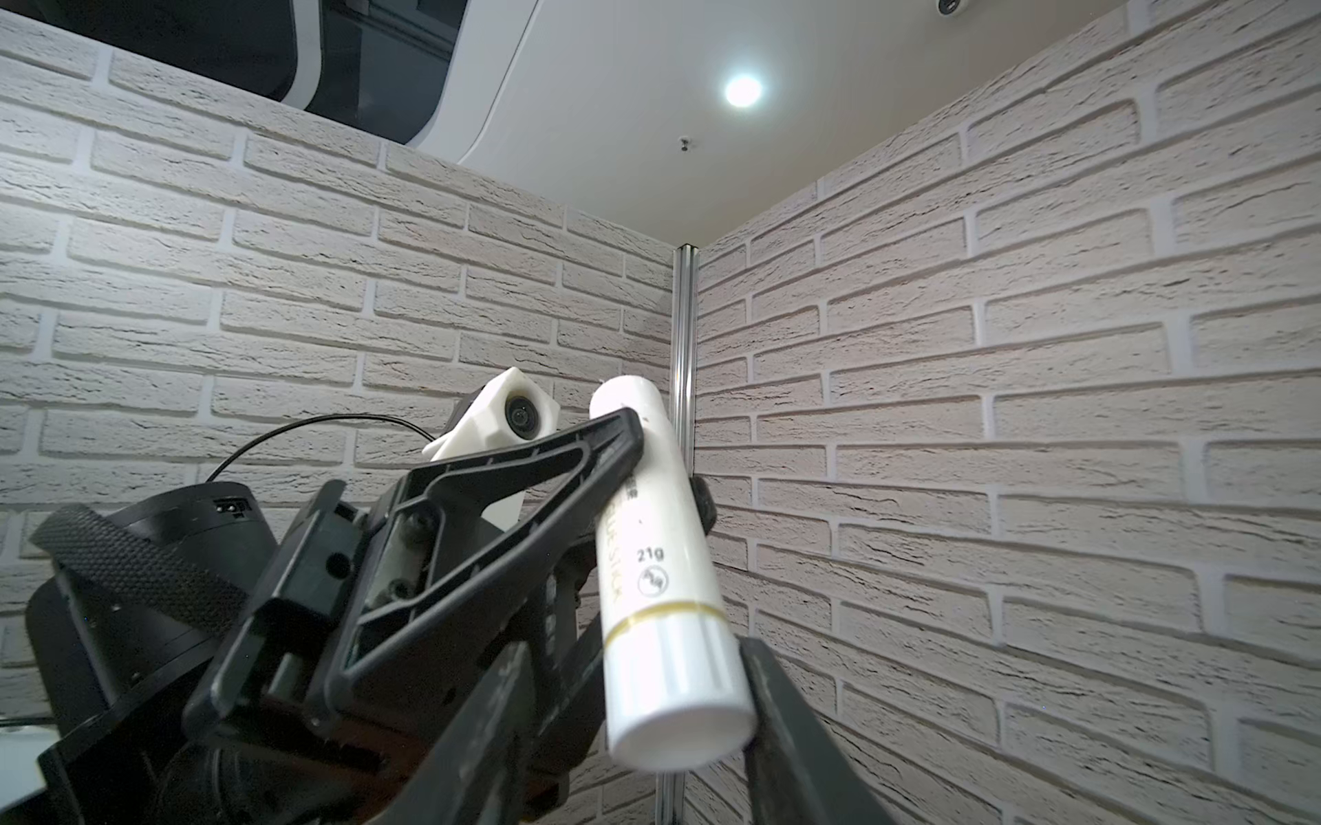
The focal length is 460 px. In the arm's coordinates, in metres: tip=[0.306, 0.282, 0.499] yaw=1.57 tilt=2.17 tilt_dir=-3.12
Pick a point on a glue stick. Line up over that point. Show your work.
Glue stick: pixel (681, 714)
Where the gripper would land: (640, 668)
Offset right in the picture ≈ 0.006 m
Offset up in the picture ≈ -0.024 m
Picture right, in the arm's axes = (cos(yaw), sin(yaw)) = (cos(1.57), sin(1.57)) = (0.001, 1.000)
Picture up, in the arm's axes = (-sin(yaw), cos(yaw)) = (-1.000, 0.001)
Move = offset right × picture right + offset up × picture up = 0.006 × (0.001, 1.000) + (-0.024) × (-1.000, 0.001) = (0.024, 0.006) m
Target = tip + move = (0.306, 0.282) + (0.024, 0.006) = (0.330, 0.288) m
Length of the move = √(0.024² + 0.006²) = 0.025 m
Lined up before moving (within 0.02 m)? 0.025 ≥ 0.02, so no
